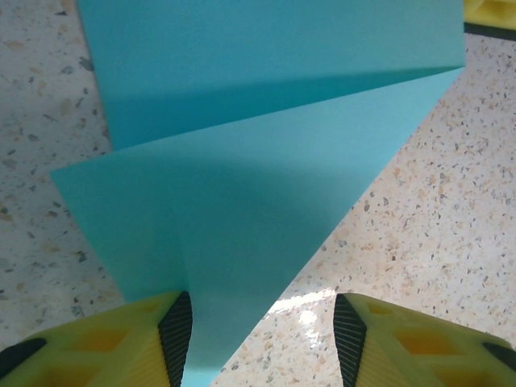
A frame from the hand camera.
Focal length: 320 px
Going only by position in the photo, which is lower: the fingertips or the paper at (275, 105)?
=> The fingertips are lower in the photo.
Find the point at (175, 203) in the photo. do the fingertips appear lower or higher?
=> The fingertips are lower in the photo.
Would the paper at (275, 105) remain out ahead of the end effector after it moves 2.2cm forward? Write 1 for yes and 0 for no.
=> 1
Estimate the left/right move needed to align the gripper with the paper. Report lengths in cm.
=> Just about 0.4cm right.
